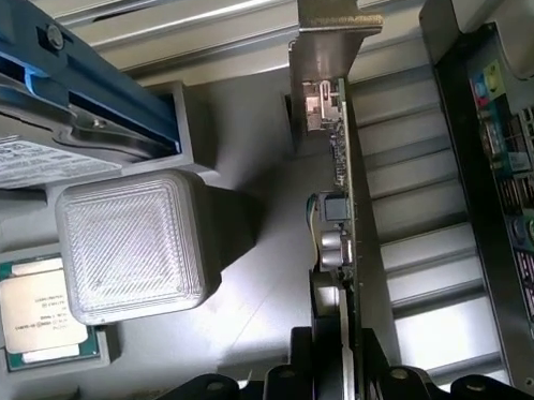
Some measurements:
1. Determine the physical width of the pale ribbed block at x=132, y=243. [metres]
Approximately 0.028 metres
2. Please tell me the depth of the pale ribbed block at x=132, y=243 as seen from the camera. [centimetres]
Approximately 8.0 centimetres
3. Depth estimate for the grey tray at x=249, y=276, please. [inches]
Approximately 8.7 inches
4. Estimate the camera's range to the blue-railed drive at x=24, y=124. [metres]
Approximately 0.113 metres
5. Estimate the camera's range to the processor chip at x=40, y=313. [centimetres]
Approximately 20.7 centimetres
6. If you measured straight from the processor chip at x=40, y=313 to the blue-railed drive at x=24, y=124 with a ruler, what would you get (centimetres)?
Approximately 13.5 centimetres
